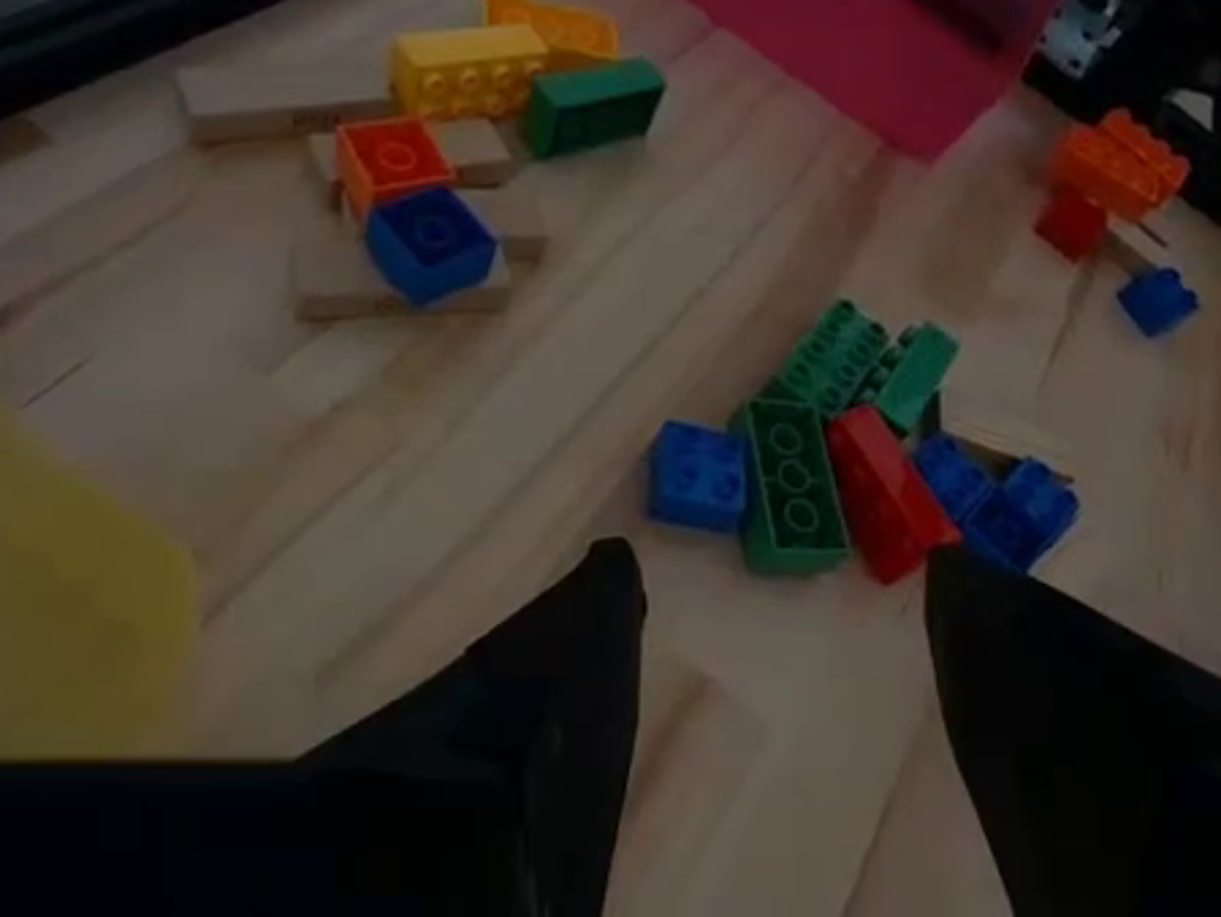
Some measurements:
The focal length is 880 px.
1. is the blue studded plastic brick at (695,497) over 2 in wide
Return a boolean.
False
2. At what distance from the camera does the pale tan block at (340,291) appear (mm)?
305
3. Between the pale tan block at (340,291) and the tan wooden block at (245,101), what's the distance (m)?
0.094
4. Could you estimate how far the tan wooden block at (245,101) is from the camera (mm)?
330
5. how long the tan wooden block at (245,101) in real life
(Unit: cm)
7.4
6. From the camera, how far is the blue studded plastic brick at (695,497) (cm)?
30.9
